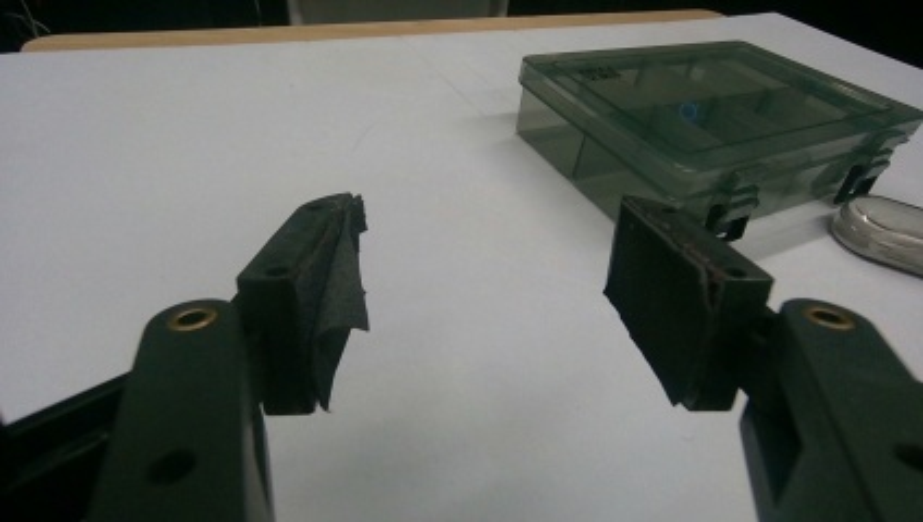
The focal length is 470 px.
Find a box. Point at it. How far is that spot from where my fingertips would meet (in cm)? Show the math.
Where the fingertips would meet: pixel (482, 241), depth ≈ 10.8 cm
Box: pixel (658, 148), depth ≈ 21.0 cm
Forward = object depth - fingertip depth = 21.0 - 10.8 = 10.2 cm
Right of the fingertips ≈ 8.3 cm
Down from the fingertips ≈ -4.6 cm
Total distance = sqrt(forward^2 + right^2 + down^2) = sqrt(10.2^2 + 8.3^2 + (-4.6)^2) = 13.9 cm
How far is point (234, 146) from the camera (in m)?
0.258
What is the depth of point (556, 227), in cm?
23.6
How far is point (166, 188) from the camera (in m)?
0.225
